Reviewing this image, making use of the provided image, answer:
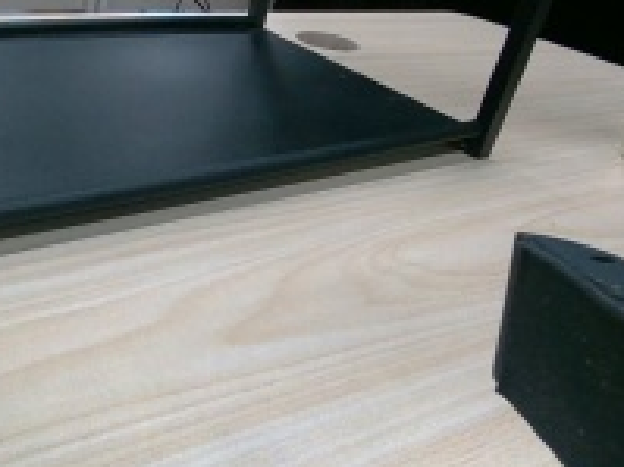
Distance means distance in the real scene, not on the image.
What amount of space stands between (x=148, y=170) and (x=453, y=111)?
234mm

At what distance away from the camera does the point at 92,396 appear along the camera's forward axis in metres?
0.167

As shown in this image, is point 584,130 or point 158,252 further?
point 584,130

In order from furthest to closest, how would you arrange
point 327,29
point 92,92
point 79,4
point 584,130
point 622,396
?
point 79,4 → point 327,29 → point 584,130 → point 92,92 → point 622,396

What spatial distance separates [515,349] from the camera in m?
0.105

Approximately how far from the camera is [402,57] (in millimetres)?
533

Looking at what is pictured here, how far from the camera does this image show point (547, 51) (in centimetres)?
64.5

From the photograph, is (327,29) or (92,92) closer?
(92,92)

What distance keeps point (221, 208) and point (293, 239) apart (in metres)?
0.032

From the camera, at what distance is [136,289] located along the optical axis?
209 mm

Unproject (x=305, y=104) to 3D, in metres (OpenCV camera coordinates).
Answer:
(-0.005, -0.068, 0.366)

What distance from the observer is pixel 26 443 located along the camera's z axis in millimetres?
149

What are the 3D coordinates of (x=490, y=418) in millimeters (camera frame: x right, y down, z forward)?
(47, 50, 200)

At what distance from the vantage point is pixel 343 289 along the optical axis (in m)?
0.237

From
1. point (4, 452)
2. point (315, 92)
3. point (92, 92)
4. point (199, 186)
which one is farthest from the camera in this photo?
point (315, 92)

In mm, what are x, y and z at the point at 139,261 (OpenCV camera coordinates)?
(-58, 10, 223)

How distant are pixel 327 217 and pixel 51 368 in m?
0.138

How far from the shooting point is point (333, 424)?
181 mm

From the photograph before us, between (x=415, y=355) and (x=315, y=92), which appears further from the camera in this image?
(x=315, y=92)

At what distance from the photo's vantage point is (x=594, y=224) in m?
0.332

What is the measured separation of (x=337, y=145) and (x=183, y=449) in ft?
0.575

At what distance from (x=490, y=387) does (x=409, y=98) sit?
23.1cm

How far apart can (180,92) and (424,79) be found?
0.667ft
